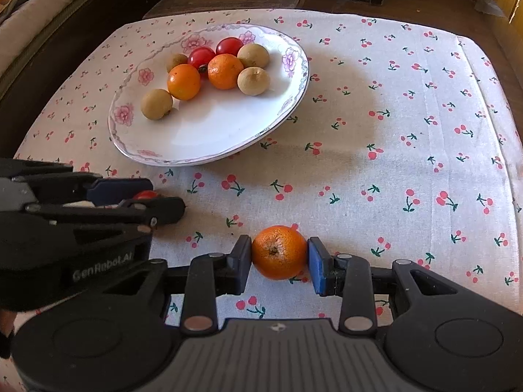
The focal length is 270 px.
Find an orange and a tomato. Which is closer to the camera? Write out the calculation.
Orange: at (278, 249), depth ≈ 13.7 cm
Tomato: at (231, 44), depth ≈ 24.7 cm
Compare the depths: 13.7 < 24.7
Closer: orange
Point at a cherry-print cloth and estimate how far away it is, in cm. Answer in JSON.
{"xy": [398, 157], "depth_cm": 19.8}
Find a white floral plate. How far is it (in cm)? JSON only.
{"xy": [206, 129], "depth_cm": 22.7}
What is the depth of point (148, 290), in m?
0.07
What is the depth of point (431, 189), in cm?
18.3
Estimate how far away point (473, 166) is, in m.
0.18
